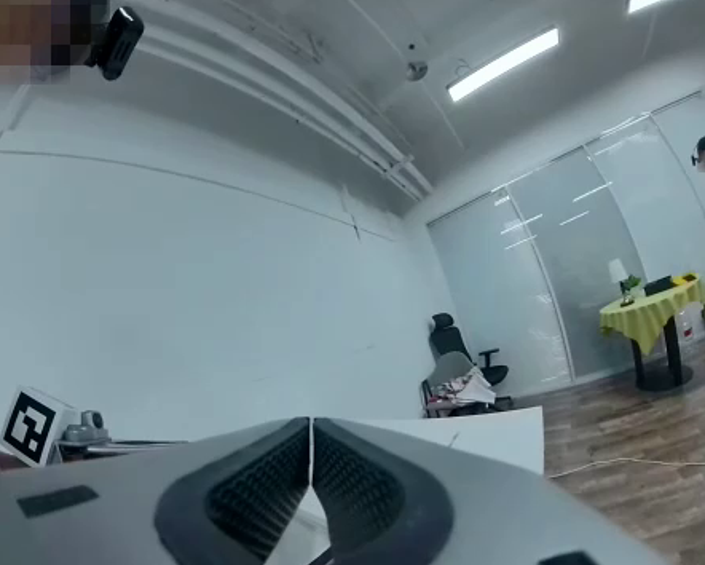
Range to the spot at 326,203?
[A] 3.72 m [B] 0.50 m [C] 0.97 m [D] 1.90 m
D
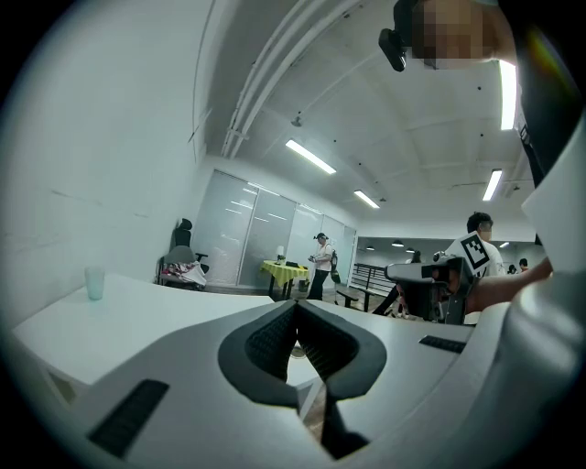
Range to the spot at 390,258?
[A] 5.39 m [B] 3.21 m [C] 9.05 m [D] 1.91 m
A
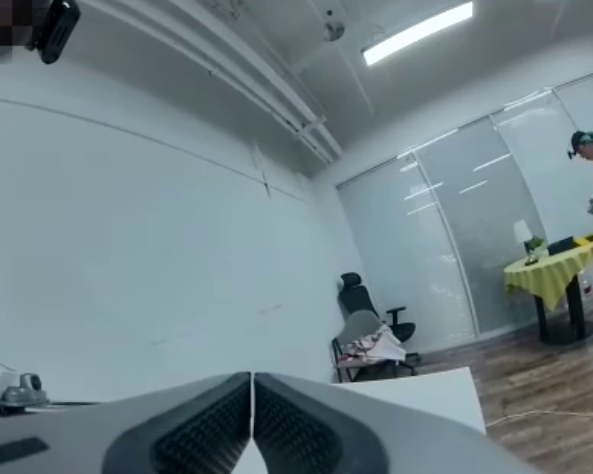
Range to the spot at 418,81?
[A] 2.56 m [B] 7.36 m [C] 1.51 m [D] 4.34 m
A
